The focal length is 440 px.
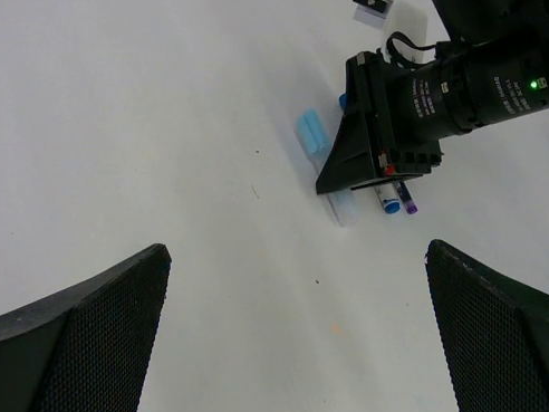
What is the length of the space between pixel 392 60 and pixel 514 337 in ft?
0.976

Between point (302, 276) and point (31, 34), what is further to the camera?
point (31, 34)

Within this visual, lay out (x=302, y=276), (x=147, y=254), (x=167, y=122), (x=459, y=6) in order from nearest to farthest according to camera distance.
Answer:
(x=147, y=254) < (x=459, y=6) < (x=302, y=276) < (x=167, y=122)

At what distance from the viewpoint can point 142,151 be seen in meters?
0.394

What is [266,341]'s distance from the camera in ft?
1.102

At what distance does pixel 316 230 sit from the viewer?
1.285 ft

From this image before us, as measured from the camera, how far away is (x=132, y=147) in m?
0.393

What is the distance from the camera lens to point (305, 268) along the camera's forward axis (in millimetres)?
372

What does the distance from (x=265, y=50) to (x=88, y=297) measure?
1.440 ft

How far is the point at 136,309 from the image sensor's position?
124 mm

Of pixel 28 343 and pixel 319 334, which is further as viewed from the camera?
pixel 319 334

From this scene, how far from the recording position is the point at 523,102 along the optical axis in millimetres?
266

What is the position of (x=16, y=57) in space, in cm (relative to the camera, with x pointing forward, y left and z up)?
(41.5, 24.0, 13.8)

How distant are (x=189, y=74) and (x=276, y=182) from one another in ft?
0.491

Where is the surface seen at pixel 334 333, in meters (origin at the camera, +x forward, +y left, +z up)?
(0.350, -0.048, -0.102)

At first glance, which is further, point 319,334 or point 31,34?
point 31,34

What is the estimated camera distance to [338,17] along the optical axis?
0.551 m

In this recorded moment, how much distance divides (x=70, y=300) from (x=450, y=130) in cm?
28.2

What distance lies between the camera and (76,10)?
1.506 ft

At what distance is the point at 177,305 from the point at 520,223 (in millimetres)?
356

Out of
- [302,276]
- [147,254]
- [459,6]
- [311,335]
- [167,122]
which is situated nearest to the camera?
[147,254]

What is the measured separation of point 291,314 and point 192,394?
0.307 feet

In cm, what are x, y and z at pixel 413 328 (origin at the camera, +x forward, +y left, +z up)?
(36.5, -11.8, -10.4)
